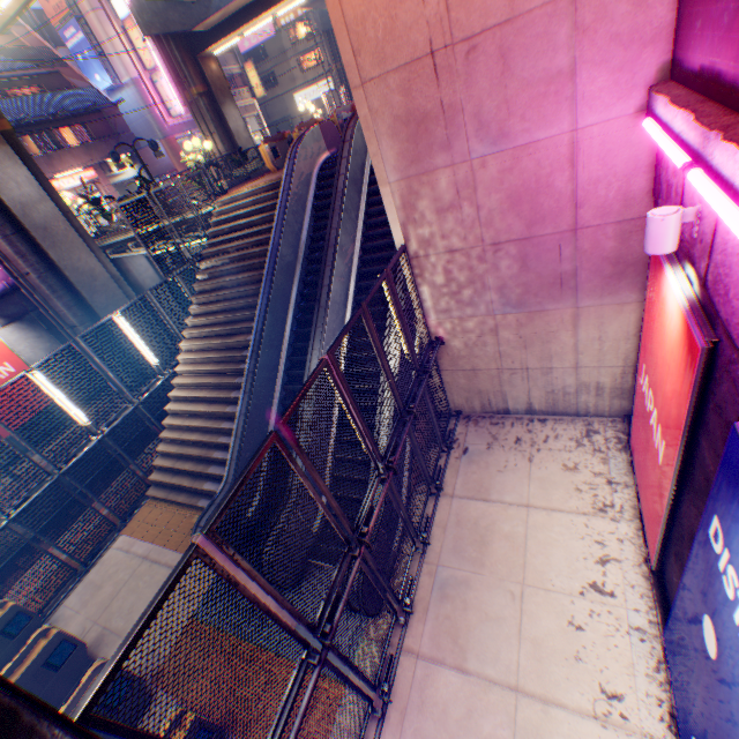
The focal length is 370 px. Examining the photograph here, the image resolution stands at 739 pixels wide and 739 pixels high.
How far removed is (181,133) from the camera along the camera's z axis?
35219 mm

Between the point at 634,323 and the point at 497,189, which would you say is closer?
the point at 497,189

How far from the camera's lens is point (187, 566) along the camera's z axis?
3025 millimetres

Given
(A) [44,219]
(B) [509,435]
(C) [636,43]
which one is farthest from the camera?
(A) [44,219]

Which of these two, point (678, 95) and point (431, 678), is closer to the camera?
point (678, 95)

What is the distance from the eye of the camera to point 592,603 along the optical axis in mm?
5898

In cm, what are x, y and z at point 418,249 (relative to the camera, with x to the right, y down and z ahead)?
(99, -241, 745)

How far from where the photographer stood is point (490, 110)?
5605mm

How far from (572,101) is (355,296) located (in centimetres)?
617

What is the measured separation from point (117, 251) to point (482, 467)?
66.0ft

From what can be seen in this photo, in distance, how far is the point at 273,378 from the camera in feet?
32.9

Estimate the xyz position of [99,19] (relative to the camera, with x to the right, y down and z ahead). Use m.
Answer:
(-21.38, -27.79, 29.30)

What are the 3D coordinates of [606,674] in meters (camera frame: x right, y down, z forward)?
(3.35, 4.31, 5.22)

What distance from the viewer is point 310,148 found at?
38.6 feet

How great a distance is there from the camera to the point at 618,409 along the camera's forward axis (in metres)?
8.21

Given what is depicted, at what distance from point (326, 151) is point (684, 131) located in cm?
1136

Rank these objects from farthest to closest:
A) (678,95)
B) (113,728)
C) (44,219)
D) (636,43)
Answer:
(44,219) > (636,43) > (678,95) > (113,728)

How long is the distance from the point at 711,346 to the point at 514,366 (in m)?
5.04

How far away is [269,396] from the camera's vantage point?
9898 millimetres

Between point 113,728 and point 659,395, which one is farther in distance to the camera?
point 659,395

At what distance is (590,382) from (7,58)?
1612 inches

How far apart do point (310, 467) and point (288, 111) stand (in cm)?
6244

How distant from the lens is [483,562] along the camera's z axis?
6.89m
